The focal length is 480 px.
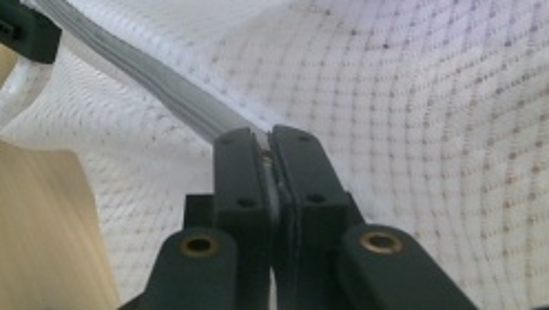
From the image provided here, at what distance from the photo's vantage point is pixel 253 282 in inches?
3.00

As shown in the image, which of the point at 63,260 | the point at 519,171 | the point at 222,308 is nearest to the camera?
the point at 222,308

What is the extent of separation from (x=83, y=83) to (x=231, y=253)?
0.162m

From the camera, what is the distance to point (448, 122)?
170mm

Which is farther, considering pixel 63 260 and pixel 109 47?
pixel 63 260

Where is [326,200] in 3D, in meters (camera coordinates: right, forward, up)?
(0.008, 0.080, -0.007)

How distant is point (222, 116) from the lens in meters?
0.140

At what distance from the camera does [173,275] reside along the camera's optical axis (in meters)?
0.063

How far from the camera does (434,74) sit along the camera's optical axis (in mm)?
175

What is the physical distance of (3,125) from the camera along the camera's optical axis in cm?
21.4

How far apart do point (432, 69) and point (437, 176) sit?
3.9cm

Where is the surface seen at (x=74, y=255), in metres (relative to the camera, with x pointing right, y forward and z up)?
(-0.095, 0.219, -0.048)

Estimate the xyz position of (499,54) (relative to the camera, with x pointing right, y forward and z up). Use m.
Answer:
(0.072, 0.163, 0.033)

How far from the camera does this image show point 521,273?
0.432ft

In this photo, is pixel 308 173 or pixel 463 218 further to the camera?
pixel 463 218

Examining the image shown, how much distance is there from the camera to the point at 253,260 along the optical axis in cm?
7.7

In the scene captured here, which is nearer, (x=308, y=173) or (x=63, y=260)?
(x=308, y=173)

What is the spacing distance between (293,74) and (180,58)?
0.040 m

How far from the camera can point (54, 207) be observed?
0.246m

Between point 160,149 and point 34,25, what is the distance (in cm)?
10.1

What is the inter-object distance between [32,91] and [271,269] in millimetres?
184

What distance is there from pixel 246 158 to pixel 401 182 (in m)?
0.082

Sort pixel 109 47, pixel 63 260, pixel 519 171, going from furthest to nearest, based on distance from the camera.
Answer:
pixel 63 260 > pixel 109 47 > pixel 519 171
